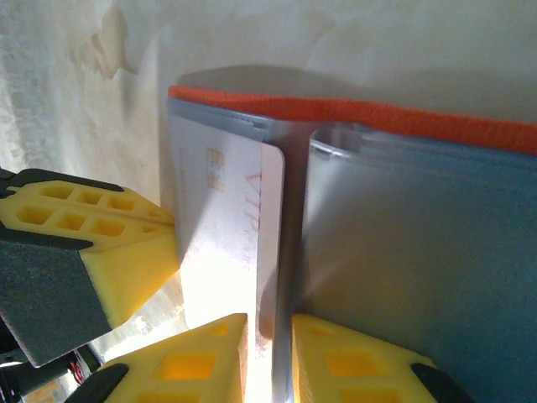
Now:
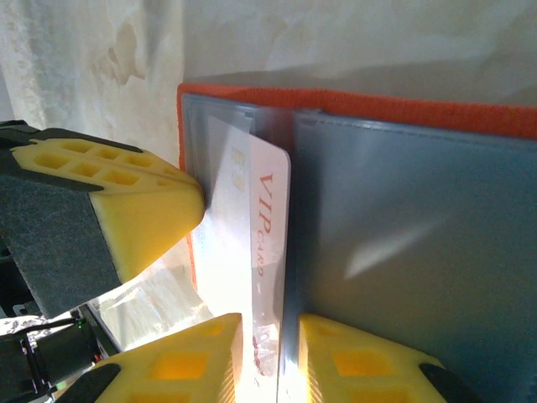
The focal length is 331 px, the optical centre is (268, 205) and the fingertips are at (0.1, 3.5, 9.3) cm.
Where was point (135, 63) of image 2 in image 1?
[125, 54]
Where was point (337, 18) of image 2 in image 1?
[411, 17]
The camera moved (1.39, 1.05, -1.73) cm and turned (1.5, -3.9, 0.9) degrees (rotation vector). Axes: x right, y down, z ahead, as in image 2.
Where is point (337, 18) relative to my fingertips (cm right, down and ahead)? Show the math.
Same point in image 1: (411, 17)
Lens distortion: small
Corrected for the turn = (411, 17) rotated by (-1.5, 3.9, -0.9) degrees = (433, 20)
Shift in x = 433 - 337 = 96 px
Pixels from centre = 433 - 268 = 165 px
Depth = (focal length · move right - pixels from centre · move ahead) / shift = (331 · 1.39 - 165 · (-1.73)) / 96 = (460.09 - (-285.45)) / 96 = 745.54 / 96 = 7.8 cm
Right of the camera = (x - centre x) · depth / focal length = (337 - 268) · 7.8 / 331 = 1.6 cm
Down from the camera = (y - centre y) · depth / focal length = (18 - 205) · 7.8 / 331 = -4.4 cm
From the fingertips = (right, down, depth) - fingertips = (1.6, -4.4, 7.8) - (0.1, 3.5, 9.3) = (1.5, -7.9, -1.5) cm
If I closed now, would that point be between the fingertips? no
